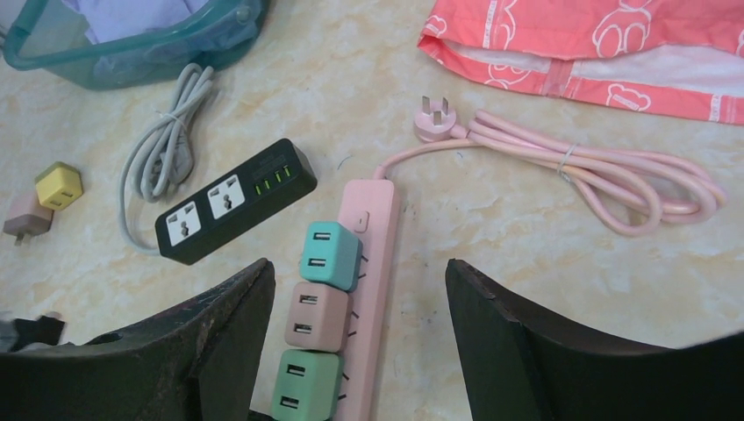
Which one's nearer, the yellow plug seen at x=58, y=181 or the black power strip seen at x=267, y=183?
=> The black power strip.
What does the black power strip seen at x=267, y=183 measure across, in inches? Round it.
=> 2 inches.
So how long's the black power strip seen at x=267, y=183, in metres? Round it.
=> 0.16 metres.
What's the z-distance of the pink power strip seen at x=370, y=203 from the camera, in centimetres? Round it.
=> 30 centimetres.
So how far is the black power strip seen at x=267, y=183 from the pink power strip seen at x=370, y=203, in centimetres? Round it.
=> 10 centimetres.
